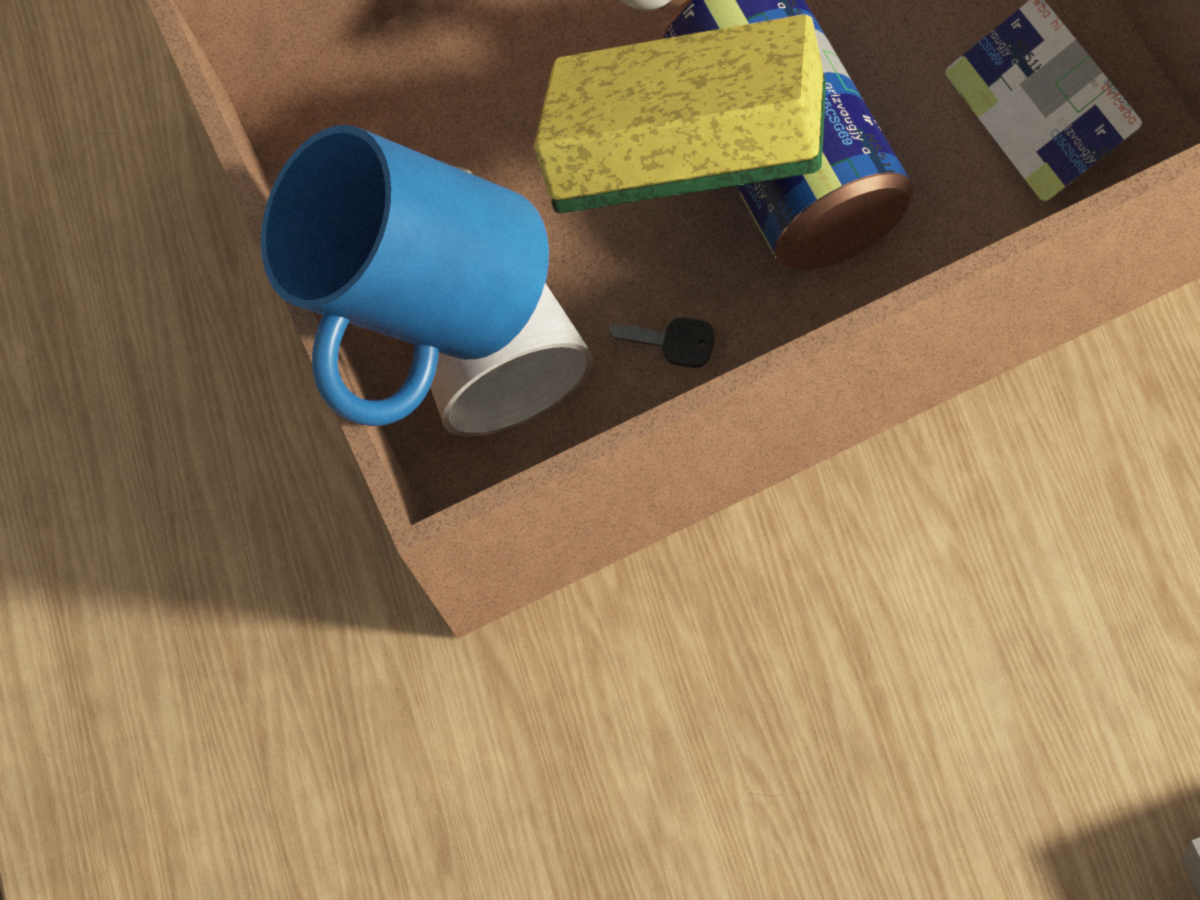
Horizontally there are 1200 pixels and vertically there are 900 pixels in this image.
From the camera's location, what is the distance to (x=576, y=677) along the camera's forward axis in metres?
0.992

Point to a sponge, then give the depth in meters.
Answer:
(683,115), 0.938 meters

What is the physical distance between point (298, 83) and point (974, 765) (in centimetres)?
44.6

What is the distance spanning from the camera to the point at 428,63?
3.608ft

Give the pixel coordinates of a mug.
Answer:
(419, 269)

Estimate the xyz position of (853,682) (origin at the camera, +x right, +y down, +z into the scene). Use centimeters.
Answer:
(10.5, 9.7, 97.6)

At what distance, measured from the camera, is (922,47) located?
3.508 feet

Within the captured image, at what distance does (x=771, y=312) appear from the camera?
1.034 metres

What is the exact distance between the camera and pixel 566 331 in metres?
0.985

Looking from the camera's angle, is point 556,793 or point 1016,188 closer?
point 556,793

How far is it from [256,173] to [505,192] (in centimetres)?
14.4

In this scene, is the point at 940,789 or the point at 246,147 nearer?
the point at 940,789

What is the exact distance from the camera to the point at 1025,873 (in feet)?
3.084

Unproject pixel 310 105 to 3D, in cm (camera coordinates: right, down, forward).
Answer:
(-13.6, -16.1, 110.0)

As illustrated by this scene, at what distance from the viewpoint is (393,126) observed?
1.091m

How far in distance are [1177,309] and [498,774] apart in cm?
35.3

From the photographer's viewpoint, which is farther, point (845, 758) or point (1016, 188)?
point (1016, 188)

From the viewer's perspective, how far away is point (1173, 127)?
1039 mm

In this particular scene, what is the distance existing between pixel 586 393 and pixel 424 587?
0.141 metres
